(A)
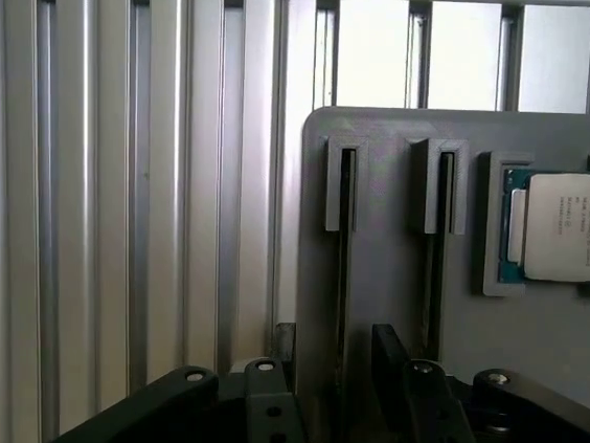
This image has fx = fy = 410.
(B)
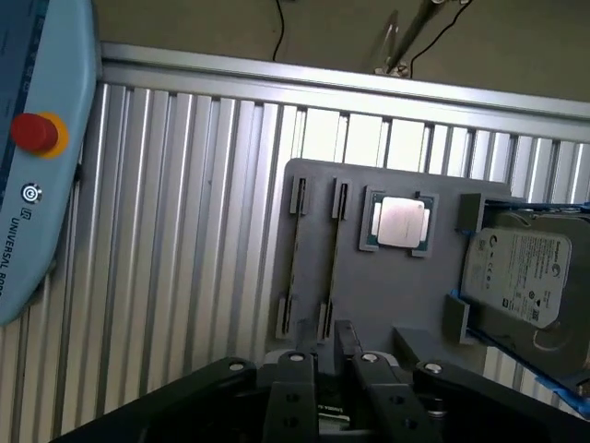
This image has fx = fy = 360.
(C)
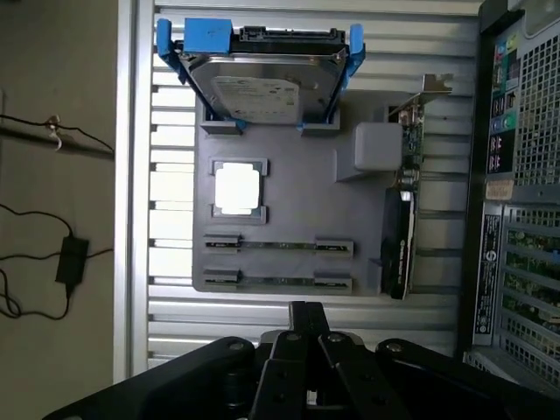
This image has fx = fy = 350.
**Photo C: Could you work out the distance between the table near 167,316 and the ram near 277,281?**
It comes to 0.127 meters.

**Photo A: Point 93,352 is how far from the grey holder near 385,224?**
Looks like 0.142 meters.

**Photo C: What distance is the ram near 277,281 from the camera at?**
About 0.353 meters from the camera.

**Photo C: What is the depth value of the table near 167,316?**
I'd say 0.369 meters.

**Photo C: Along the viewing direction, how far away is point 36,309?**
1.250 meters, roughly.

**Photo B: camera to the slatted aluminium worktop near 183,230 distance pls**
Close to 0.341 meters.

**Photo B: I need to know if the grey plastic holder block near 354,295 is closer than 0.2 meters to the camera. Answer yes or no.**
no

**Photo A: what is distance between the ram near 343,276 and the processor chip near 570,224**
Looks like 0.091 meters.

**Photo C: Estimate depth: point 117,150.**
I'd estimate 0.356 meters.

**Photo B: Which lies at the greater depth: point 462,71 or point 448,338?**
Point 462,71 is farther.

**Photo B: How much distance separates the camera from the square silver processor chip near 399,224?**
It's roughly 0.319 meters from the lens.

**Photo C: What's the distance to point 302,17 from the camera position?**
0.351 meters from the camera.

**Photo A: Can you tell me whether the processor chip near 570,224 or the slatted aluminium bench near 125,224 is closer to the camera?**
The processor chip is the nearer one.

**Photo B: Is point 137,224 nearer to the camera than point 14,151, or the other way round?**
That would be point 14,151.

